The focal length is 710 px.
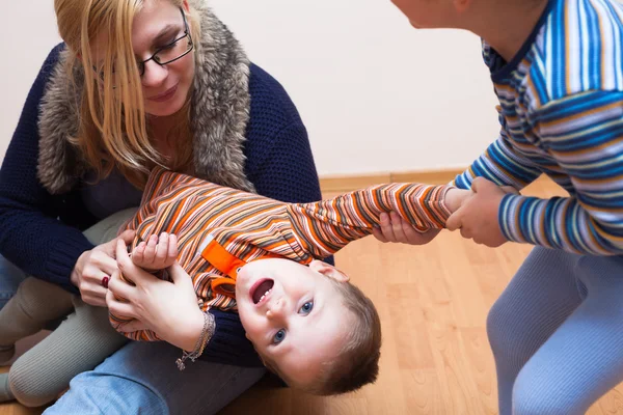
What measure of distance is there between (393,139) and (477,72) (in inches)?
15.3

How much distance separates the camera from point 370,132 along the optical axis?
2688 mm

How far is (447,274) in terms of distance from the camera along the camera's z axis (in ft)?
7.04

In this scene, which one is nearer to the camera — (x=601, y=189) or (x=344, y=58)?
(x=601, y=189)

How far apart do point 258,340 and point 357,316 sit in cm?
18

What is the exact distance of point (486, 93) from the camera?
8.58 ft

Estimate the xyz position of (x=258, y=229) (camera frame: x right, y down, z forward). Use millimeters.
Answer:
(-101, 42, 1354)

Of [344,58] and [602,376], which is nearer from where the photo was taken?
[602,376]

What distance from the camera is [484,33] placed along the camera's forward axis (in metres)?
1.00

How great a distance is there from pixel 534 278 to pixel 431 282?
0.88 meters

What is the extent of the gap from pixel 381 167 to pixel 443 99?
346 mm

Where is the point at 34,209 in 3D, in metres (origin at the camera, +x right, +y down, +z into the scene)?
(-0.64, 0.00, 1.66)

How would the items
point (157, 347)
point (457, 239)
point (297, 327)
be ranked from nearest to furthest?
point (297, 327) → point (157, 347) → point (457, 239)

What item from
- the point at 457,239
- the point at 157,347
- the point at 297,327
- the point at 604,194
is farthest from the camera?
the point at 457,239

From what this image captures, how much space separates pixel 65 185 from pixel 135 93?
399mm

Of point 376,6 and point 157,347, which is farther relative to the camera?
point 376,6

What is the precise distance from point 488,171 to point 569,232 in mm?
291

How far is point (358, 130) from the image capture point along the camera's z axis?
2684 mm

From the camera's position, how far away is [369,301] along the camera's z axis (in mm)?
1359

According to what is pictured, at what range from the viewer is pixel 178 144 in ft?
5.15

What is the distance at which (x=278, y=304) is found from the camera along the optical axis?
1231 millimetres

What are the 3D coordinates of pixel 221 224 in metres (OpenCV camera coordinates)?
(-0.17, 0.03, 1.38)

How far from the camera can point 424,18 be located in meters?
1.00
